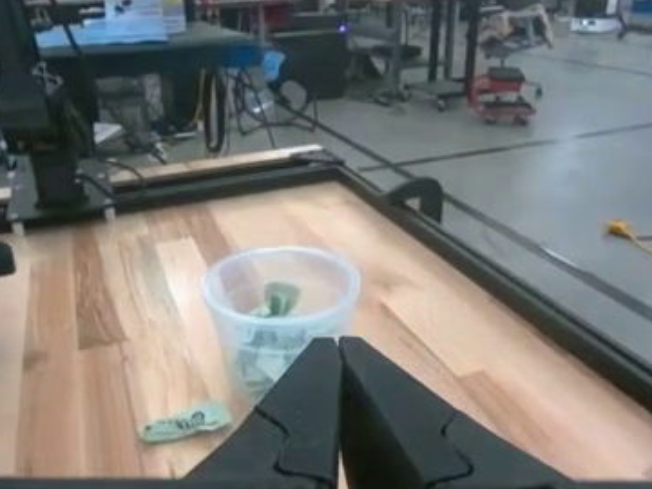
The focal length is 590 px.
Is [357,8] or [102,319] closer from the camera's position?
[102,319]

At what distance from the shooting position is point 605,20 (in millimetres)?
5548

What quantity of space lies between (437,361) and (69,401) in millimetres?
276

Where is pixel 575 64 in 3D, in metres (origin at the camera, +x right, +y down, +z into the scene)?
(2.173, -1.582, 5.363)

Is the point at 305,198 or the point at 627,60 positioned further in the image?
the point at 627,60

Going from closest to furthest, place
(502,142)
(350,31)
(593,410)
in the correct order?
(593,410)
(502,142)
(350,31)

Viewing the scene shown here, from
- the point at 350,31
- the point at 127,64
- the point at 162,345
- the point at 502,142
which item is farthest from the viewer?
the point at 350,31

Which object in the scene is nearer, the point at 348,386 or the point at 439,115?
the point at 348,386

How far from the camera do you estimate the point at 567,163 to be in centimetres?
354.3

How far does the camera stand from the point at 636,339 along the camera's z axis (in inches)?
79.39

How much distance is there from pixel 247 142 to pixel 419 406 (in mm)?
3498

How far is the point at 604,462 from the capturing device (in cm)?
36.7

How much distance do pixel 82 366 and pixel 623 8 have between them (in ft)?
20.481

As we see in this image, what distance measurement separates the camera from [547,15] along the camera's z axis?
5557 millimetres

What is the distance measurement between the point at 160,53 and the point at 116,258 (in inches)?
28.19

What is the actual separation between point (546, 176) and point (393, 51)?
199.8cm

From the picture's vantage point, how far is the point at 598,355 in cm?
44.3

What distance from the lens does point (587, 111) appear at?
14.335 ft

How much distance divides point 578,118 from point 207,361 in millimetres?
4264

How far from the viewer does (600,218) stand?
2869 millimetres

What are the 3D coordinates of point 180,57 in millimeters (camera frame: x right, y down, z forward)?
(-306, -390, 1213)

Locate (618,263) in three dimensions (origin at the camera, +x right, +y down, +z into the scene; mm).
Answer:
(1189, 80, 2492)

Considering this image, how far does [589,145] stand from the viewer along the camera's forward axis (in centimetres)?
384.9
